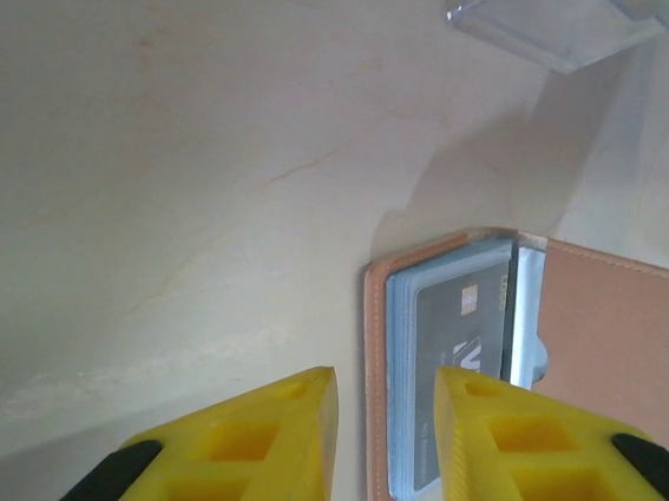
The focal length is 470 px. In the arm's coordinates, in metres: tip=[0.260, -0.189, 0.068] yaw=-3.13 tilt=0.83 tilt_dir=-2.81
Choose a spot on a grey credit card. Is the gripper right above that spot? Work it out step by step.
Grey credit card: pixel (460, 325)
Where the gripper would land: (246, 314)
Offset right in the image ≈ 0.082 m
Offset up in the image ≈ -0.027 m
Image right, in the arm's axes = (cos(yaw), sin(yaw)) = (cos(-3.13), sin(-3.13)) = (-1.000, -0.012)
Image up, in the arm's axes = (-sin(yaw), cos(yaw)) = (0.012, -1.000)
Move = offset right × image right + offset up × image up = 0.082 × (-1.000, -0.012) + (-0.027) × (0.012, -1.000) = (-0.082, 0.026) m
Target = tip + move = (0.260, -0.189) + (-0.082, 0.026) = (0.178, -0.163) m
Length of the move = √((-0.082)² + 0.026²) = 0.086 m
Lined up (within 0.02 m)? 0.086 ≥ 0.02, so no
